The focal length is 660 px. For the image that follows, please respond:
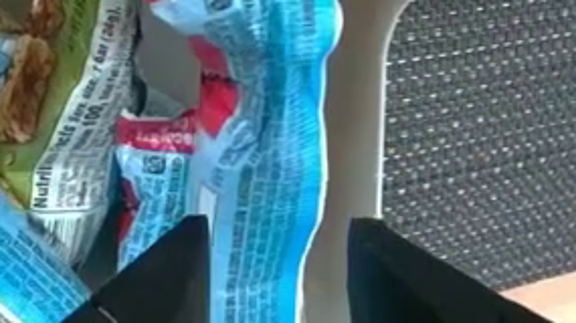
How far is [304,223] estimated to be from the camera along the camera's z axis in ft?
0.42

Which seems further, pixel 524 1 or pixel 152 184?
pixel 524 1

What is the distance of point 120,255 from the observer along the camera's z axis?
0.17 metres

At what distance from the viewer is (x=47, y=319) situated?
5.67 inches

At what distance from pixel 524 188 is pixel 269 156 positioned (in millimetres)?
177

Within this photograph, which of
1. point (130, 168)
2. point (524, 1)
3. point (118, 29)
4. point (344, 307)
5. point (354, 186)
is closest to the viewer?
point (118, 29)

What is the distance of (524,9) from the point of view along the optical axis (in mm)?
233

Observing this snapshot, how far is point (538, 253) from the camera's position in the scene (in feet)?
0.96

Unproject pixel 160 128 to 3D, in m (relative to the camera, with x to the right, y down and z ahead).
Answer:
(-0.030, -0.008, 0.149)

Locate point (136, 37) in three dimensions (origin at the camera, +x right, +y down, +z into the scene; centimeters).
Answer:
(-3.2, -2.6, 13.5)

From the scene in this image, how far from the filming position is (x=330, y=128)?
0.17 metres

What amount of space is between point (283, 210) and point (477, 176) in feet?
0.50

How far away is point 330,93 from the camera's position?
17.0cm

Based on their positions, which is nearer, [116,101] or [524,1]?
[116,101]

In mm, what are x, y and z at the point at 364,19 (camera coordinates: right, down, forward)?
(17, -33, 152)

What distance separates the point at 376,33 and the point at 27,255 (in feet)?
0.31

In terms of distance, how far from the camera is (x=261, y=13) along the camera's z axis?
0.11 meters

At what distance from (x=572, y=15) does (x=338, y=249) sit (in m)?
0.13

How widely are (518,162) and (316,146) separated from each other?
166 mm

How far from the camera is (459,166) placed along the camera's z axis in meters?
0.25

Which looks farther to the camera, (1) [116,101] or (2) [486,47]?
(2) [486,47]

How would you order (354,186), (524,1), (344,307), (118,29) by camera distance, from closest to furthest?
(118,29)
(354,186)
(344,307)
(524,1)

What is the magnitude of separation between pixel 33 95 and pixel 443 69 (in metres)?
0.14
